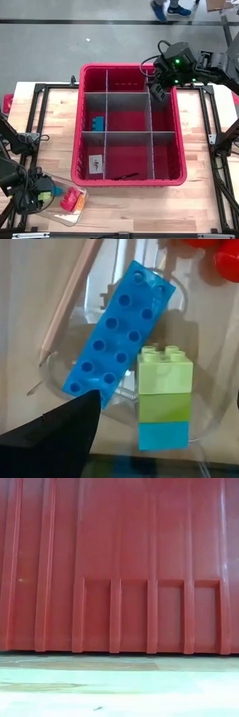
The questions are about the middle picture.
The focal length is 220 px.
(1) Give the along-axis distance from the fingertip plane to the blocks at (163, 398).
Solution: 10 mm more.
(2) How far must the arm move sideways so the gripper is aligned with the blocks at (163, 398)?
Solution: Just about 3 mm left.
